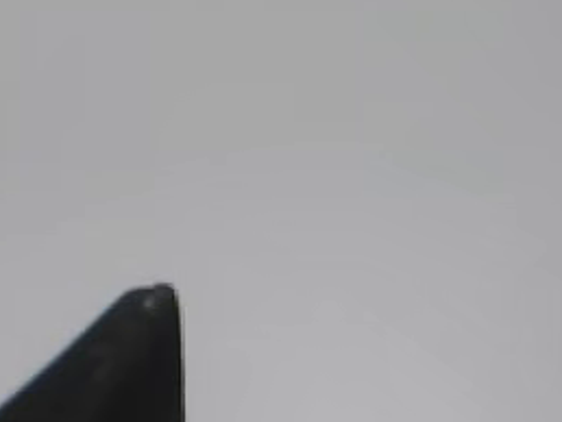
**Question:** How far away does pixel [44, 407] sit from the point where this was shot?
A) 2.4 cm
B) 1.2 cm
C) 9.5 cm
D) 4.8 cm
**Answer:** C)

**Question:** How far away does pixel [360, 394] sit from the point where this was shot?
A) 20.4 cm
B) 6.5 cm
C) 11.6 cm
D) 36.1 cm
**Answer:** D)

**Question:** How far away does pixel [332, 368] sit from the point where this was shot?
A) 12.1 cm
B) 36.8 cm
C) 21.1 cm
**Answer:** B)

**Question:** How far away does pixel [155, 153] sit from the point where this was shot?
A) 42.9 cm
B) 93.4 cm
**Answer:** A)

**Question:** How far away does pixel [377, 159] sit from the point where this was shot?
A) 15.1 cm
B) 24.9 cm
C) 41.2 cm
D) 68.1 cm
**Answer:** C)

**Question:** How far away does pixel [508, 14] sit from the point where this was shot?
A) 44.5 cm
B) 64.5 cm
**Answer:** A)

